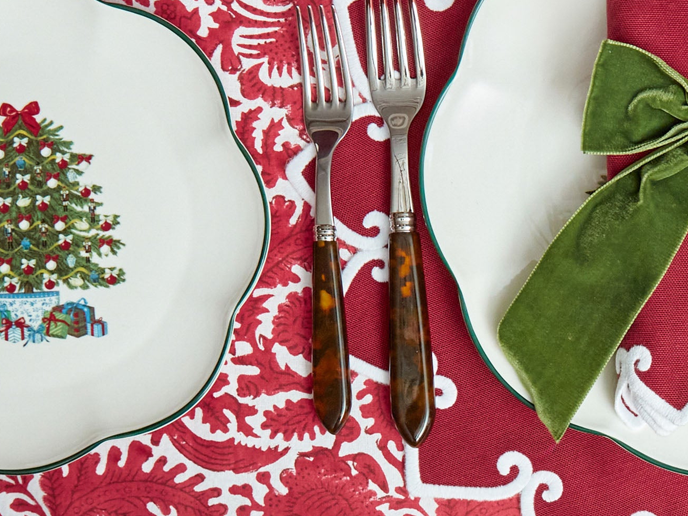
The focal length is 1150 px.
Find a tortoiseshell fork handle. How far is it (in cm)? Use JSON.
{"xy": [408, 340], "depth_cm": 54.9}
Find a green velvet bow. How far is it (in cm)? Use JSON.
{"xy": [665, 210], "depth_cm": 51.3}
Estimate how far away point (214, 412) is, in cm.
56.8
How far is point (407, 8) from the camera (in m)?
0.568
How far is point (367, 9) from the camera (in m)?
0.558
